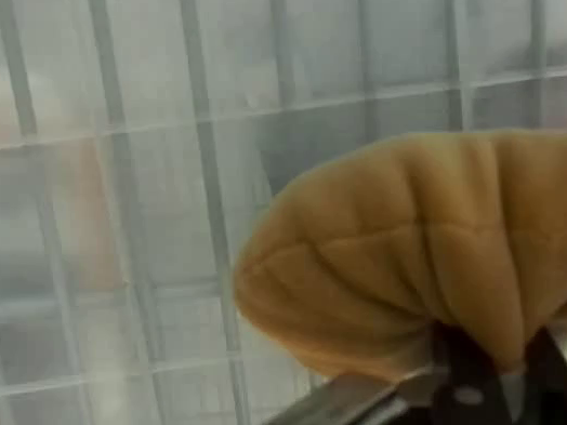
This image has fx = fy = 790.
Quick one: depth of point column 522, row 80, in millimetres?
The camera is 189 millimetres from point column 522, row 80.
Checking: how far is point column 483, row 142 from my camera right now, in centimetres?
14.7 centimetres from the camera.
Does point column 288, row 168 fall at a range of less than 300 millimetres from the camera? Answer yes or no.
yes
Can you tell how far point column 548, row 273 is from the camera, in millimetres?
It's roughly 138 millimetres from the lens.
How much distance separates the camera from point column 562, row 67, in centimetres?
I'd say 18.8 centimetres.
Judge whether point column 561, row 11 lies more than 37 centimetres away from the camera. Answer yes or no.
no
